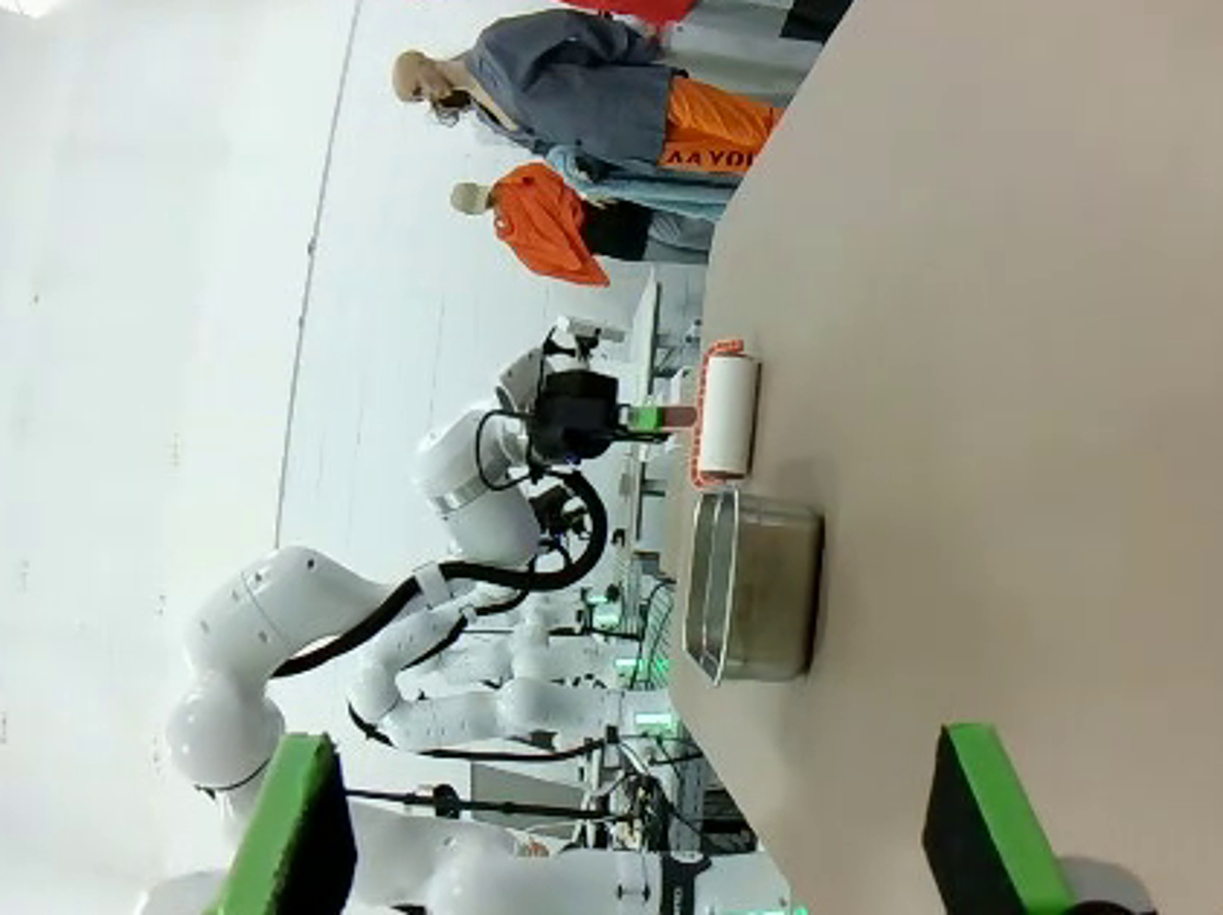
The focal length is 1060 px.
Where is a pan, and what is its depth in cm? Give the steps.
Location: (759, 585)
Edge pixels: (745, 680), (760, 495)
Size in pixels = √((760 − 745)² + (680 − 495)²) = 186 px
True size ≈ 11.3 cm
Depth = focal length × true size ÷ size in pixels = 1060 × 11.3 ÷ 186 = 64.4 cm
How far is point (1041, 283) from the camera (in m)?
0.373
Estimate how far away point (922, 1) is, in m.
0.533
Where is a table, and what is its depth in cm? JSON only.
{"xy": [1180, 338], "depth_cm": 27.5}
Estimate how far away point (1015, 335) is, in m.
0.393
